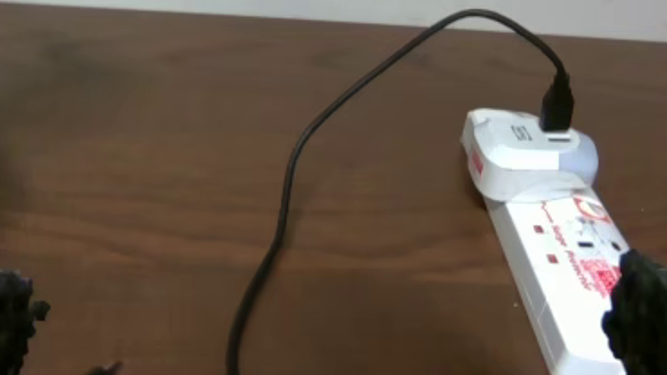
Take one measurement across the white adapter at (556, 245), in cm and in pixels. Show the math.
Physical size ≈ 6.0 cm
Opposite edges: (509, 261), (613, 227)
Apparent size = sqrt((613 - 509)^2 + (261 - 227)^2) = 109 px
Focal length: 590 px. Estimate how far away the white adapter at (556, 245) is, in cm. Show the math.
Distance from the camera = focal length * physical size / apparent size = 590 * 6.0 / 109 = 32.5 cm
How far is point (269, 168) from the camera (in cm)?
38.9
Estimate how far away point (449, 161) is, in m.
0.407
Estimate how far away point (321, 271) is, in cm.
31.5
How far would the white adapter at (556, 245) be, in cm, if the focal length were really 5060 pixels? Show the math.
Distance from the camera = focal length * physical size / apparent size = 5060 * 6.0 / 109 = 278.5 cm
